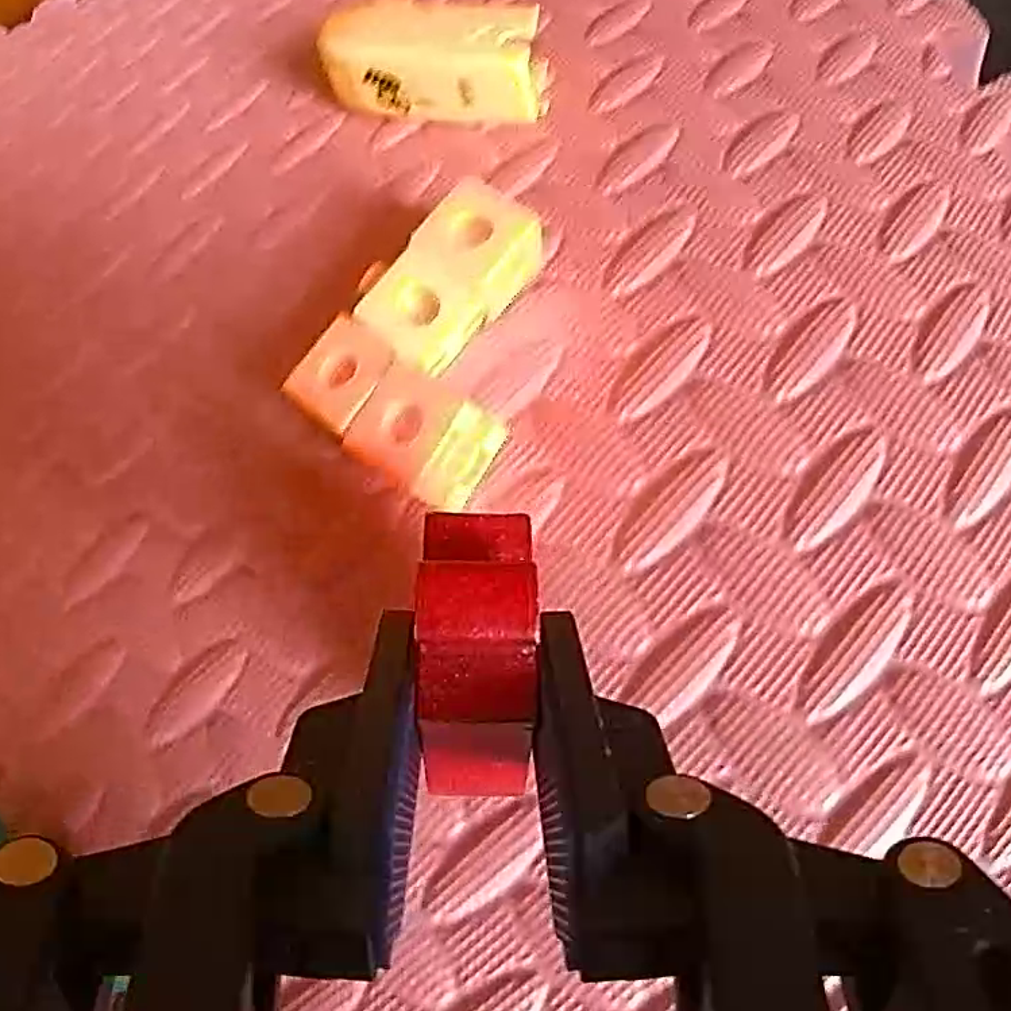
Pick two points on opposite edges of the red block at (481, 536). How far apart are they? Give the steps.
Actual size ≈ 1.5 cm
Endpoints: (424, 535), (531, 538)
Apparent size = √((531 − 424)² + (538 − 535)²) = 107 px
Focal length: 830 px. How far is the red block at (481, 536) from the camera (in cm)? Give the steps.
Distance from the camera = focal length × actual size / apparent size = 830 × 1.5 / 107 = 11.6 cm
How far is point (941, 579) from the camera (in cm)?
13.0
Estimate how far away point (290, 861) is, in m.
0.071
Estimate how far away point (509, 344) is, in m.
0.179
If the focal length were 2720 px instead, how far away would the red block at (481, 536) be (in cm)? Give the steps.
Distance from the camera = focal length × actual size / apparent size = 2720 × 1.5 / 107 = 38.1 cm
